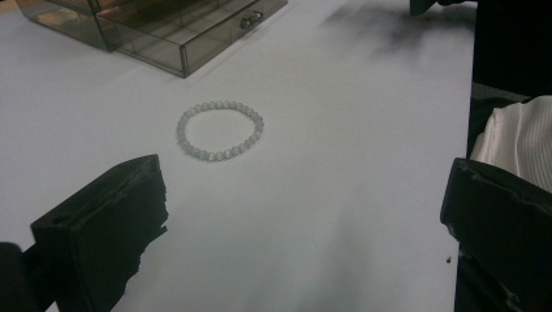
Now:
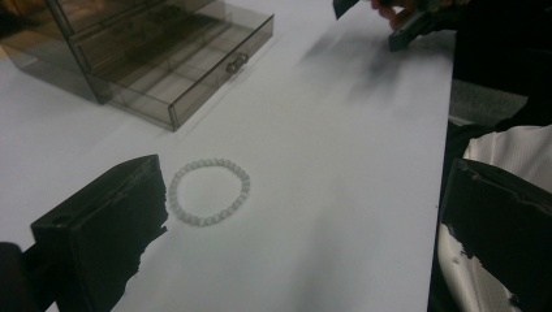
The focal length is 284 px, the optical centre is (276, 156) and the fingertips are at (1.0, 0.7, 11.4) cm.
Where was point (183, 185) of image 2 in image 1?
[192, 123]
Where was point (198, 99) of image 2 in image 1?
[210, 52]
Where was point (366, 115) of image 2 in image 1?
[388, 74]
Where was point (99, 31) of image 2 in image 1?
out of view
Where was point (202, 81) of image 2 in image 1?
[215, 29]
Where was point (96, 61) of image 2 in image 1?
[109, 7]
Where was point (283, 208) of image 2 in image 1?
[299, 149]
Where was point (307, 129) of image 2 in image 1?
[325, 83]
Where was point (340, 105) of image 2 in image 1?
[360, 65]
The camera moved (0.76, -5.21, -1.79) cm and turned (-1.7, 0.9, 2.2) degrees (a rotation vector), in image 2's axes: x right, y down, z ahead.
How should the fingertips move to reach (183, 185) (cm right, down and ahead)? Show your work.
In image 1: (192, 123)
Lens distortion: small
With the camera's turn undone = (192, 123) rotated by (1.7, -0.9, -2.2) degrees = (185, 118)
Shift in y = 118 - 185 = -67 px
Pixels from centre = 118 - 156 = -38 px
Depth = (focal length · move down - pixels from centre · move ahead) / shift = (284 · (-5.21) - (-38) · (-1.79)) / (-67) = (-1479.64 - 68.02) / (-67) = -1547.66 / (-67) = 23.1 cm
Right of the camera = (x - centre x) · depth / focal length = (183 - 276) · 23.1 / 284 = -7.6 cm
Down from the camera = (y - centre y) · depth / focal length = (185 - 156) · 23.1 / 284 = 2.4 cm
From the fingertips = (right, down, depth) - fingertips = (-7.6, 2.4, 23.1) - (1.0, 0.7, 11.4) = (-8.6, 1.7, 11.7) cm
Between the fingers? no
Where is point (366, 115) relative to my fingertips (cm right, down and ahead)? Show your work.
In image 1: (388, 74)
Lens distortion: small
With the camera's turn undone = (388, 74) rotated by (1.7, -0.9, -2.2) degrees = (380, 61)
Shift in y = 61 - 115 = -54 px
Pixels from centre = 61 - 156 = -95 px
Depth = (focal length · move down - pixels from centre · move ahead) / shift = (284 · (-5.21) - (-95) · (-1.79)) / (-54) = (-1479.64 - 170.05) / (-54) = -1649.69 / (-54) = 30.5 cm
Right of the camera = (x - centre x) · depth / focal length = (366 - 276) · 30.5 / 284 = 9.7 cm
Down from the camera = (y - centre y) · depth / focal length = (115 - 156) · 30.5 / 284 = -4.4 cm
From the fingertips = (right, down, depth) - fingertips = (9.7, -4.4, 30.5) - (1.0, 0.7, 11.4) = (8.7, -5.1, 19.1) cm
Between the fingers? no
